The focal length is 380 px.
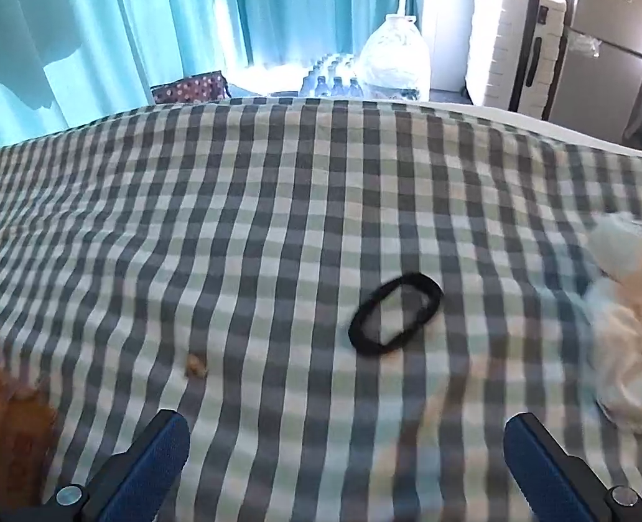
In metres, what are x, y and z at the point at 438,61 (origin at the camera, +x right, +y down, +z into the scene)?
(0.535, -0.965, 1.585)

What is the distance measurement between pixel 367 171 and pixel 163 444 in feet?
0.554

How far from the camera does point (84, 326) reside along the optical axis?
0.561 feet

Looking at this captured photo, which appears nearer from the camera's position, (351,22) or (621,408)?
(621,408)

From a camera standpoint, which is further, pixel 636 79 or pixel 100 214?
pixel 636 79

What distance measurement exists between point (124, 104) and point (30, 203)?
0.961 metres

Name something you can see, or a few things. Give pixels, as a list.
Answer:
- black hair tie (396, 313)

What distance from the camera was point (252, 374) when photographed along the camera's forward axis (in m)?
0.152

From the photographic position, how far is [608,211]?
0.183m

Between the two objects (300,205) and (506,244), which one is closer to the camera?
(506,244)

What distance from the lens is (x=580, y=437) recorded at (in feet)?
0.394

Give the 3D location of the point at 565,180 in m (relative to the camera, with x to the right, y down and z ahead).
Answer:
(0.148, -0.054, 0.198)

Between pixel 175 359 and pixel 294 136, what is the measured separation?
0.140 m

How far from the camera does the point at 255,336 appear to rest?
0.161m

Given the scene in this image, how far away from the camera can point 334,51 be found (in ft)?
5.652

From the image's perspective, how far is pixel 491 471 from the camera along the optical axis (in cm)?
11.8

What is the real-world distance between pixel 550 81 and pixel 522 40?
0.682ft

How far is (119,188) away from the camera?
227 mm
